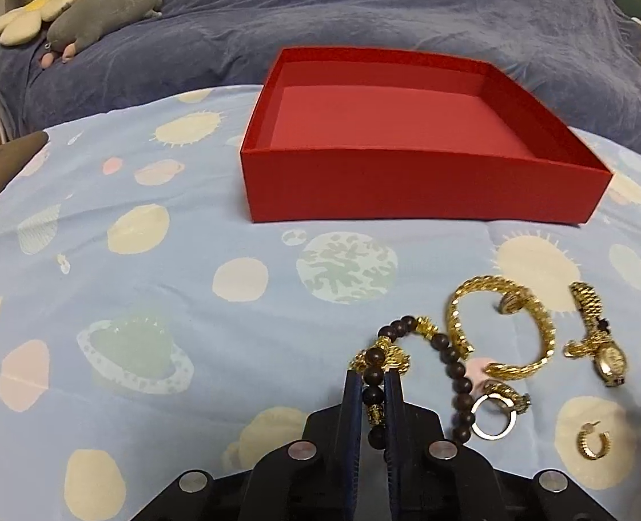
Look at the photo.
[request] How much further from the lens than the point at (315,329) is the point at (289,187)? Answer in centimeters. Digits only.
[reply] 3.2
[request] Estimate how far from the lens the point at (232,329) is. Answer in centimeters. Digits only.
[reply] 15.9
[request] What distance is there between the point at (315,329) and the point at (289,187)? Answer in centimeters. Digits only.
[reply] 8.0
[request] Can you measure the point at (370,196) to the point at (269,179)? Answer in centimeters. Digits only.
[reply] 5.7
